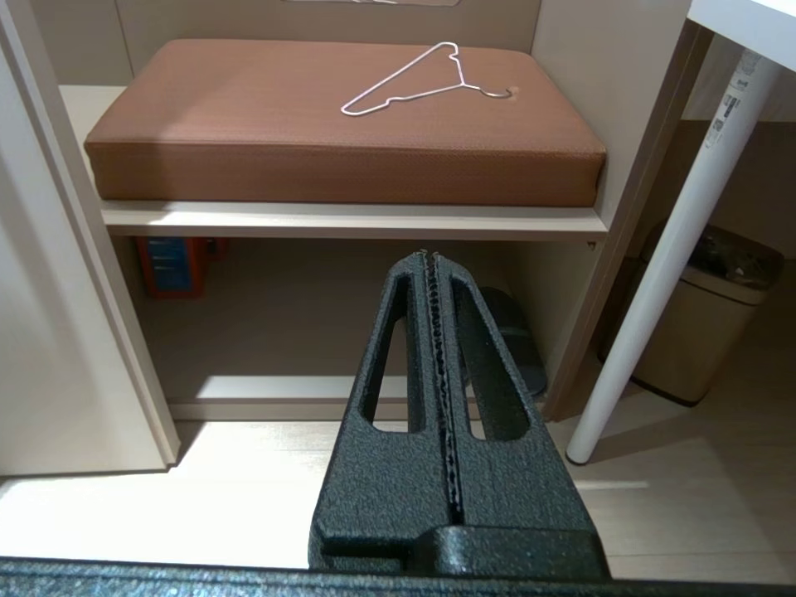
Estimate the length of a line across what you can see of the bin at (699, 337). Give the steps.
Physical size: about 32.2 cm
Endpoints: (669, 398), (748, 239)
Size in the image = sqrt((748 - 669)^2 + (398 - 239)^2) = 178 px
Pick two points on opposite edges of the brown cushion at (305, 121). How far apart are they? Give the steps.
Physical size: about 66.4 cm
Endpoints: (101, 118), (586, 126)
Size in the image = sqrt((586 - 101)^2 + (126 - 118)^2) = 485 px
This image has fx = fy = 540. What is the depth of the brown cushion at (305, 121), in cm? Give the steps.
Distance = focal length * physical size / size in the image = 540 * 66.4 / 485 = 73.9 cm
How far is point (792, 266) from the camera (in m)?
1.339
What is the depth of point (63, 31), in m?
0.996
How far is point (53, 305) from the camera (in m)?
0.648
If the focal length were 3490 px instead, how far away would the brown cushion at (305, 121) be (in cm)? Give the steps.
Distance = focal length * physical size / size in the image = 3490 * 66.4 / 485 = 477.8 cm
